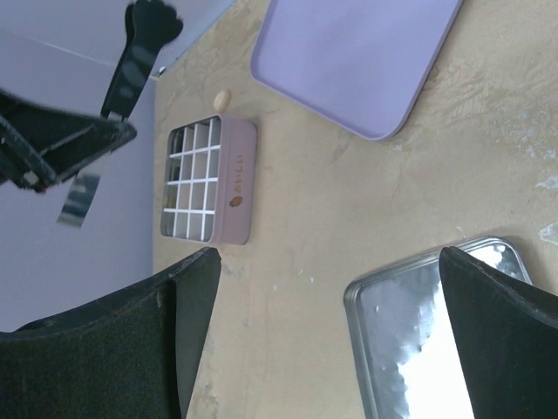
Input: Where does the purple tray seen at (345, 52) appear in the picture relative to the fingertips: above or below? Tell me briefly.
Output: The purple tray seen at (345, 52) appears above the fingertips in the picture.
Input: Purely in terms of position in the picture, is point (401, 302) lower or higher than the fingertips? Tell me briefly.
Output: Point (401, 302) is lower in the picture.
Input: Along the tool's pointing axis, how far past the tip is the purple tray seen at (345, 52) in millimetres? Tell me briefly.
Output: Close to 337mm.
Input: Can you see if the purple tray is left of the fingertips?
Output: No.
